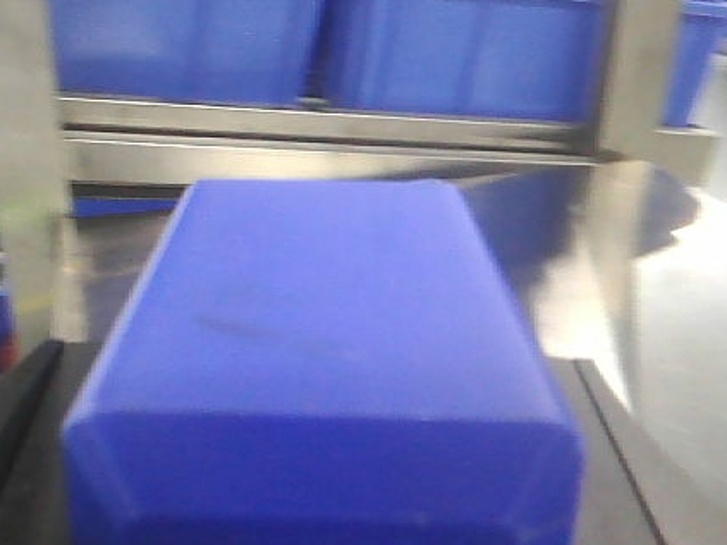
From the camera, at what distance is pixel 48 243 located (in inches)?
28.21

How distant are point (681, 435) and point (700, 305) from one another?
6.77 inches

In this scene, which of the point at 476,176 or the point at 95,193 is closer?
the point at 95,193

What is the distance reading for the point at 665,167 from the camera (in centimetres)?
99.4

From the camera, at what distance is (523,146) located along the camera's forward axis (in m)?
0.924

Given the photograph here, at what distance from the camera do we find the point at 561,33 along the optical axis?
90.3 centimetres

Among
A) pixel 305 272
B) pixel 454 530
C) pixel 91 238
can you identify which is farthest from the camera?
pixel 91 238

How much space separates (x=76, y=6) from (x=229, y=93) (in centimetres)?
17.5

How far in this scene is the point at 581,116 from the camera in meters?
0.955

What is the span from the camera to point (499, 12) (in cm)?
87.1

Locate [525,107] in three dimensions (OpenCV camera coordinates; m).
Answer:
(0.175, -0.180, 0.935)

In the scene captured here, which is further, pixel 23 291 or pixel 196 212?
pixel 23 291

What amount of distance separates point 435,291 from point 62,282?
580mm

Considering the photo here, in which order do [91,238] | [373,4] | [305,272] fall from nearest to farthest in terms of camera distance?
1. [305,272]
2. [91,238]
3. [373,4]

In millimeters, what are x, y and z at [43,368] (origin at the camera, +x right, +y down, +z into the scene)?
(-41, 12, 107)

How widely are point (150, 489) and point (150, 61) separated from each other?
0.805 metres

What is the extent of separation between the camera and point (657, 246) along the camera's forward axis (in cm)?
74.2

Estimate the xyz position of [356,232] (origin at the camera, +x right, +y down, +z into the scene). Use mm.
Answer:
(-1, -5, 104)

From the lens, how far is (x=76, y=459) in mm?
70

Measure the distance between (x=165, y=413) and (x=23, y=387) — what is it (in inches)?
1.60

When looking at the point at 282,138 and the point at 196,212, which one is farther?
the point at 282,138

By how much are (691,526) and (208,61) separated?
2.672ft

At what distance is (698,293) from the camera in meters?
0.674
